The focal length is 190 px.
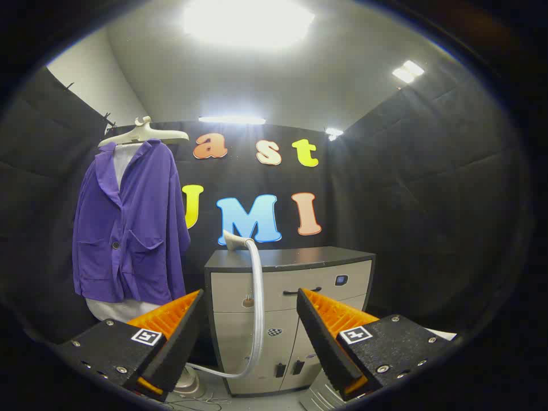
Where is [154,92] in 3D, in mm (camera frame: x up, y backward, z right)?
(2198, -2055, -1864)

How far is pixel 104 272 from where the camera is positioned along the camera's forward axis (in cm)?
33.0

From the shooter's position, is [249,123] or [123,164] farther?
[249,123]

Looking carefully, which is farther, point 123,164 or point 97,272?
point 123,164

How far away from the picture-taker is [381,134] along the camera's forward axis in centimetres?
85.7

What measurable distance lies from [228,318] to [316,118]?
3.630 meters

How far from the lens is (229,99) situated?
2.598 m

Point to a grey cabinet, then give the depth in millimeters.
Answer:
[314, 279], 460 millimeters

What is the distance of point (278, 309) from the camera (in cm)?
43.4

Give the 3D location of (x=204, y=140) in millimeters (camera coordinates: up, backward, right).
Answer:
(541, -1191, -477)

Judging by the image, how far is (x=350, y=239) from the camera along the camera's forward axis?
986mm

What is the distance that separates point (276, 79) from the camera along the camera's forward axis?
214.9 centimetres

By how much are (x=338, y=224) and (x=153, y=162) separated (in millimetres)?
995

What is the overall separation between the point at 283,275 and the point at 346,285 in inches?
7.88

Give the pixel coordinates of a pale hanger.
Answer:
[144,135]

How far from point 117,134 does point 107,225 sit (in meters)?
1.184

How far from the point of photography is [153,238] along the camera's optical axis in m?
0.411

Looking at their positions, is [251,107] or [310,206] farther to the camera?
[251,107]

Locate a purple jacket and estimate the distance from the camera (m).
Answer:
[128, 228], 0.378 m

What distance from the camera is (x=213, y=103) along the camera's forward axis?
2.654 meters
